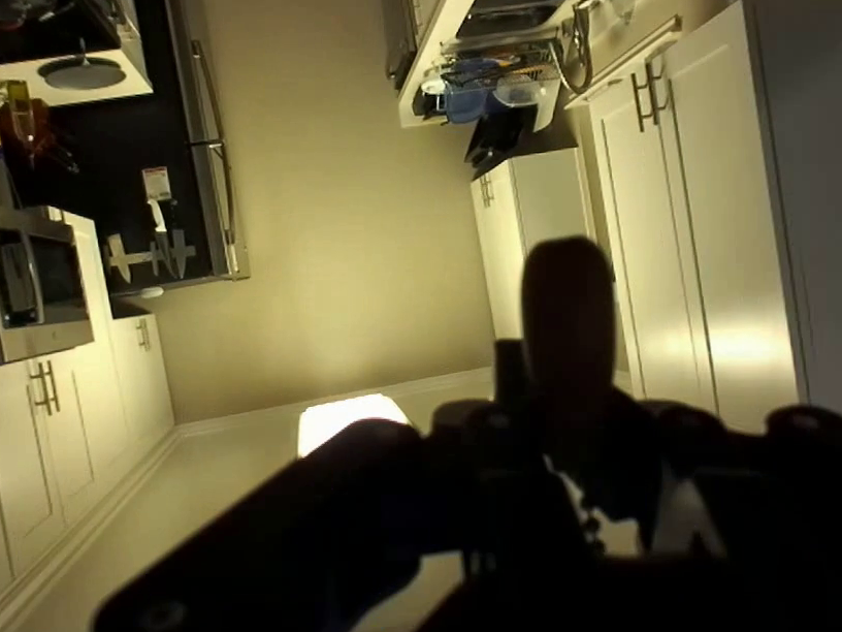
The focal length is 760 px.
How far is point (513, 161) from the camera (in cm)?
372.9
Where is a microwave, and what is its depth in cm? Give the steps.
Pixel: (9, 247)
Endpoints: (5, 207), (32, 356)
Span in the image = sqrt((32 - 5)**2 + (356 - 207)**2) = 151 px
Physical span ~ 40.3 cm
Depth = focal length * physical span / span in the image = 760 * 40.3 / 151 = 202.8 cm
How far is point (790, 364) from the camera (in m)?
1.74
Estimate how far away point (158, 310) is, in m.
3.75
